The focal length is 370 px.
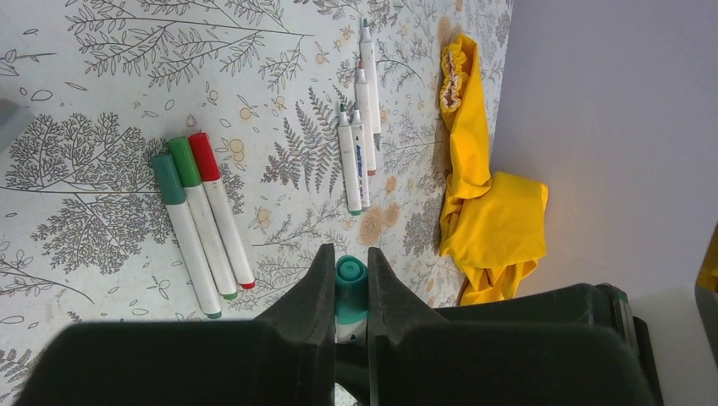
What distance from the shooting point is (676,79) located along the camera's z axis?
1.799ft

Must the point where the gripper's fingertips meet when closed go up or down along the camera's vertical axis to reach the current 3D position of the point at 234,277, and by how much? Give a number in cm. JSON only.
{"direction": "down", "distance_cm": 3.5}

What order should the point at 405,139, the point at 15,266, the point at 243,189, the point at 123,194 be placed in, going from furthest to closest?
the point at 405,139 → the point at 243,189 → the point at 123,194 → the point at 15,266

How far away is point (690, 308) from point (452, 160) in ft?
1.281

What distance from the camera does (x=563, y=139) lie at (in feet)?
2.146

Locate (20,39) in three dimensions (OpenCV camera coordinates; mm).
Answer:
(-153, -76, 163)

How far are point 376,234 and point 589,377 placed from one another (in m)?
0.394

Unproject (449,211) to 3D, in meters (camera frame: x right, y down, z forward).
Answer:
(0.132, 0.007, 0.547)

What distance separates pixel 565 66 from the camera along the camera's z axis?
2.089ft

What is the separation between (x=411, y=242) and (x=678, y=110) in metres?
0.465

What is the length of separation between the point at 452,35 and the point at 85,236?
18.14 inches

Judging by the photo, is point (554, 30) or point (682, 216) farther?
point (554, 30)

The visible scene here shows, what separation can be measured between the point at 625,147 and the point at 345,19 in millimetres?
536

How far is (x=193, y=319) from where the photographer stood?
25.9 centimetres

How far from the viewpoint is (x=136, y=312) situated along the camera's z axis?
0.226 m

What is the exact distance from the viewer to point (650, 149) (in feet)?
1.896

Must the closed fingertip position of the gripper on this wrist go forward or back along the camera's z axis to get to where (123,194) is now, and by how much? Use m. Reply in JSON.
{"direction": "forward", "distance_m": 0.058}

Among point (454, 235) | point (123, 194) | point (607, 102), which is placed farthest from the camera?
point (607, 102)

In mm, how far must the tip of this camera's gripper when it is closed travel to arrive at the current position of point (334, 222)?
213

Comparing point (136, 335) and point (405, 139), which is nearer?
point (136, 335)

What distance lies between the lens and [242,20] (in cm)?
24.4

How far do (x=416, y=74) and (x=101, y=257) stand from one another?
0.362 meters

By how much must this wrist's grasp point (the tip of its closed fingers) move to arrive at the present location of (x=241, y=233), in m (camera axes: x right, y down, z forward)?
(-0.089, 0.001, 0.128)

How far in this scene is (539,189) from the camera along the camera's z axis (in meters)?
0.659

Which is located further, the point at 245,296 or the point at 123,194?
the point at 245,296

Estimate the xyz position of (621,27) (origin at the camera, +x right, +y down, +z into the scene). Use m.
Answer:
(0.422, -0.291, 0.582)

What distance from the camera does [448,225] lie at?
21.76 inches
